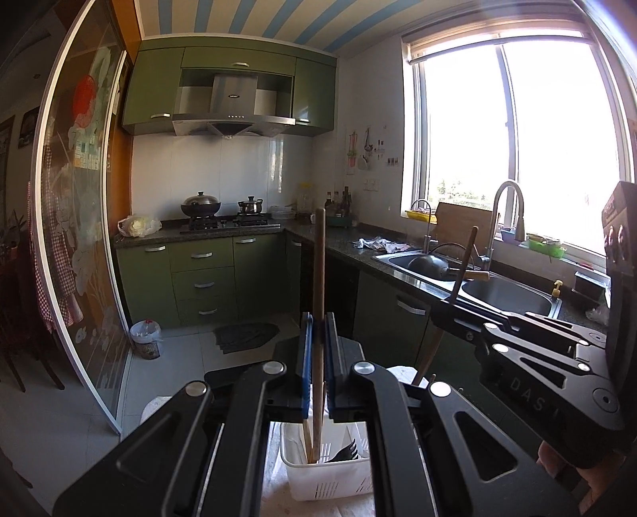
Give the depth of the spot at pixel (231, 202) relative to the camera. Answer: About 208.7 cm from the camera.
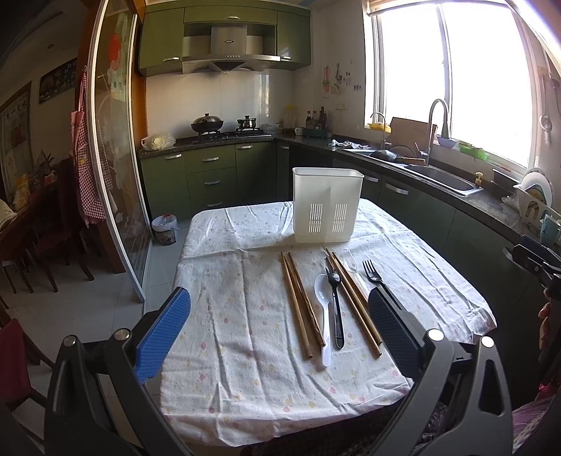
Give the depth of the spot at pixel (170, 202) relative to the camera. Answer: About 182.2 cm from the camera.
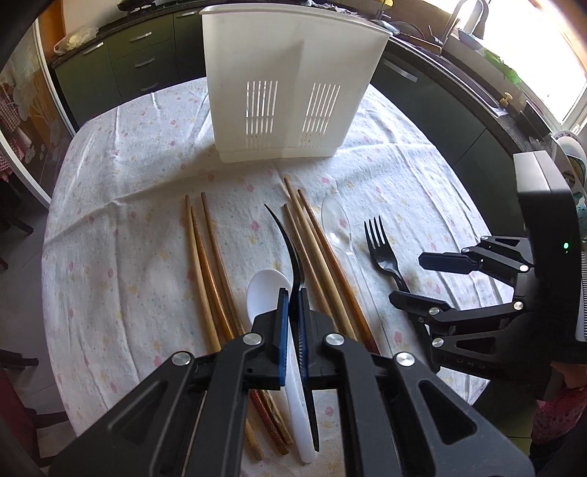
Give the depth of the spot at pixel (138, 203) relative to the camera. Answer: About 18.8 cm from the camera.
